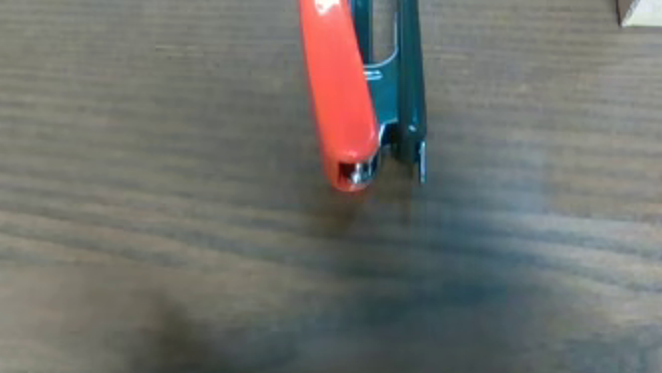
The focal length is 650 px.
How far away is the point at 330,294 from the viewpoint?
0.184 m

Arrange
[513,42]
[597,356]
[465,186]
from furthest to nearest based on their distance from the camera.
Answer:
1. [513,42]
2. [465,186]
3. [597,356]

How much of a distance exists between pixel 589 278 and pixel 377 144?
6.8 centimetres

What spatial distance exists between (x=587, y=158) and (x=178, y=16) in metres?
0.144

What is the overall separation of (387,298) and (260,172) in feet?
0.179

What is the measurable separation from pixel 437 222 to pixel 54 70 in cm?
14.1

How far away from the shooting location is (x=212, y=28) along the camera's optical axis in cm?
22.7

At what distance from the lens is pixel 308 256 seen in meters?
0.188

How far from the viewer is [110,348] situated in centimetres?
17.6

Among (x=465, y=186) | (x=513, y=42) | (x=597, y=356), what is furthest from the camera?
(x=513, y=42)

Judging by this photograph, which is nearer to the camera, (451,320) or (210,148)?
(451,320)

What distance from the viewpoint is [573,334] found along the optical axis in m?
0.179

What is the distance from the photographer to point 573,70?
216mm

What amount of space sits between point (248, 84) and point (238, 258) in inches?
2.43

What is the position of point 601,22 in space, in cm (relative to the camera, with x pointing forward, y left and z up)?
(22.4, -8.8, 5.4)

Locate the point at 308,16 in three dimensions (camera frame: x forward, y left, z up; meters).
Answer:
(0.200, 0.008, 0.052)

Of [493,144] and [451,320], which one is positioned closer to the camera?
[451,320]

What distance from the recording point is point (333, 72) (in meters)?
0.188

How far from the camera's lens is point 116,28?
0.228m

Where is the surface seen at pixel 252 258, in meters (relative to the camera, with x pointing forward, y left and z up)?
(0.188, 0.023, -0.021)

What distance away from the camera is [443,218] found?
0.193m

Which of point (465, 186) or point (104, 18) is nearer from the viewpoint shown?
point (465, 186)

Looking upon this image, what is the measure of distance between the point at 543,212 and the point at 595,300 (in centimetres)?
2.8
